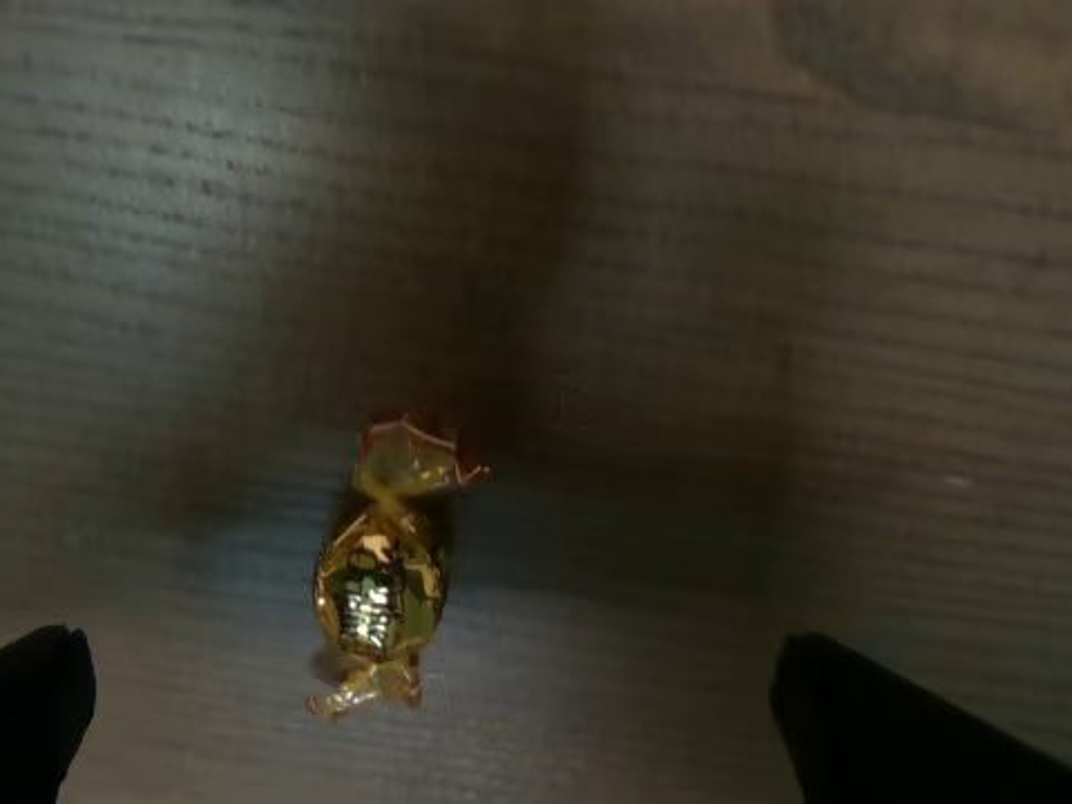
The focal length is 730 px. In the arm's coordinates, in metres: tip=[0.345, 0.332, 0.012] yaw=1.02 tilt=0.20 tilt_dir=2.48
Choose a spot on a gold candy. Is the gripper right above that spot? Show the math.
Gold candy: at (378, 575)
Where the gripper would land: (442, 585)
Error right in the image ≈ -0.009 m
Error up in the image ≈ 0.003 m
Image right, in the arm's axes = (cos(yaw), sin(yaw)) = (cos(1.02), sin(1.02)) = (0.523, 0.852)
Image up, in the arm's axes = (-sin(yaw), cos(yaw)) = (-0.852, 0.523)
Move = error right × image right + error up × image up = -0.009 × (0.523, 0.852) + 0.003 × (-0.852, 0.523) = (-0.007, -0.006) m
New position = tip + move = (0.345, 0.332) + (-0.007, -0.006) = (0.338, 0.326) m
Distance to move = √((-0.007)² + (-0.006)²) = 0.009 m
Lined up (within 0.02 m)? 0.009 < 0.02, so yes
